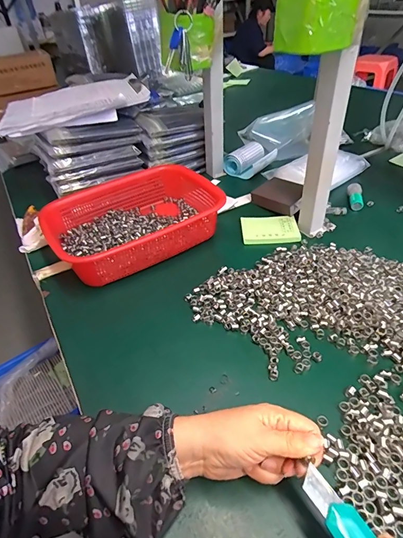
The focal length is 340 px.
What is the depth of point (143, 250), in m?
0.566
